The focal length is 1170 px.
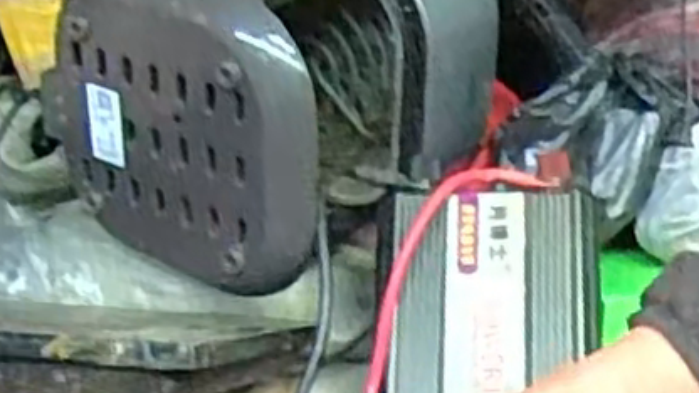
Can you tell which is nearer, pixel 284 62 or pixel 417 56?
pixel 284 62

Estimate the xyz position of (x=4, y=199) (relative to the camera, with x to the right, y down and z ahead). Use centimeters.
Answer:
(-32.9, 0.2, 111.8)

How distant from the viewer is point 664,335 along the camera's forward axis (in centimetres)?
36.6

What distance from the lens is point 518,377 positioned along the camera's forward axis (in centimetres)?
90.3

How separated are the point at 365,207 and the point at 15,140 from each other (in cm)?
32.1

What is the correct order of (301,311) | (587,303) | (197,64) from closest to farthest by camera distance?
(197,64)
(587,303)
(301,311)

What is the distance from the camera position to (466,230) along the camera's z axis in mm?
932

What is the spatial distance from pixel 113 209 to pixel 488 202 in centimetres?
31.7

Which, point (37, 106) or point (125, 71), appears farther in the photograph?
point (37, 106)

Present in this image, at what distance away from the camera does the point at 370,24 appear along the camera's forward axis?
1.02 metres

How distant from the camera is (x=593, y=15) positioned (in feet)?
4.01

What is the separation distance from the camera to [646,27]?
1.11 meters

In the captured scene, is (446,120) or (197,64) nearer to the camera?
(197,64)

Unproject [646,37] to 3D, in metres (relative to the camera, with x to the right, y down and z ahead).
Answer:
(0.282, -0.151, 1.106)

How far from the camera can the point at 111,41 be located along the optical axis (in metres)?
0.90

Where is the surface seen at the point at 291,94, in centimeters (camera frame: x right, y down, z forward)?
(-4.3, -7.6, 87.3)

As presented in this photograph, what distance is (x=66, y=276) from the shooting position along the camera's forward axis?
105.3 cm

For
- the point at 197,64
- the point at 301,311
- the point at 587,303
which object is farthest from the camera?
the point at 301,311

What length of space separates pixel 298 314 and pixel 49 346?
32.7cm

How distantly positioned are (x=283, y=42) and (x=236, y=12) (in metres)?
0.04

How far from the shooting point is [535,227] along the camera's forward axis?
93.6 centimetres

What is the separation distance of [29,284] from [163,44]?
0.32m

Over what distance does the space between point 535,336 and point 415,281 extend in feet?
0.35
